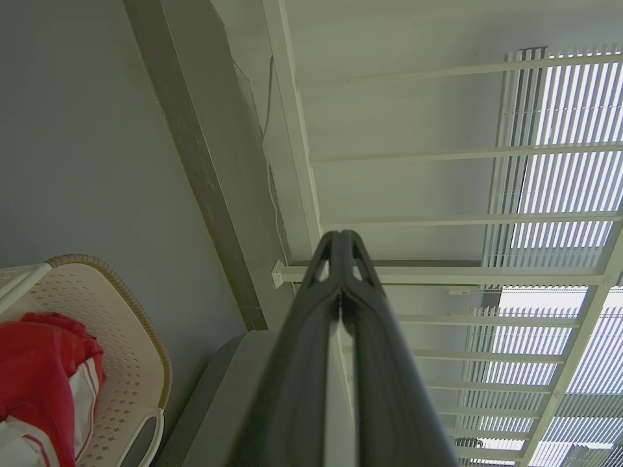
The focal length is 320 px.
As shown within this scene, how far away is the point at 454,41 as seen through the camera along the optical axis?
0.73 m

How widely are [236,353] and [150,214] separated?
0.36 m

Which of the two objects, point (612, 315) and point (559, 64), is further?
point (612, 315)

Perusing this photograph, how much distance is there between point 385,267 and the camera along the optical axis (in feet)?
3.31

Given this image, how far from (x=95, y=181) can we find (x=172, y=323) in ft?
1.09

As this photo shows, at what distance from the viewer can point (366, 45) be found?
30.38 inches

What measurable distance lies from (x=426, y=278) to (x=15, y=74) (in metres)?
0.97

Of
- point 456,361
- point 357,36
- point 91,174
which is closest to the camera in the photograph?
point 91,174

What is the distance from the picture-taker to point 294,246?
47.74 inches

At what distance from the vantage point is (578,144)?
70.1 cm

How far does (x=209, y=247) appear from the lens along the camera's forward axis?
82.9 cm

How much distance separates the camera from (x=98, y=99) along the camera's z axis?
523 millimetres

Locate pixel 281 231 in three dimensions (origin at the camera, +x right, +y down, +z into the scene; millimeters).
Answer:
(-105, -9, 1144)

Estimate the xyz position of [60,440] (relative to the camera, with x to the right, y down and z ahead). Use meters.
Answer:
(-0.286, 0.236, 0.364)

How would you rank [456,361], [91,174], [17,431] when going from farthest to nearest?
[456,361] > [91,174] > [17,431]

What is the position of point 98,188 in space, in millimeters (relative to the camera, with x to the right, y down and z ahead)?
(-348, -74, 528)

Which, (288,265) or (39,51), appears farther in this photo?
(288,265)

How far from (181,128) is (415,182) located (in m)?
0.69

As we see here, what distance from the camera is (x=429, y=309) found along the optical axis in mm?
1125

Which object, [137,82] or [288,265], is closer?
[137,82]

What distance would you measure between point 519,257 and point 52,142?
1.14m

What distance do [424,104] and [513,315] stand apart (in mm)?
761

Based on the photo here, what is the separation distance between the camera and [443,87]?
841 mm
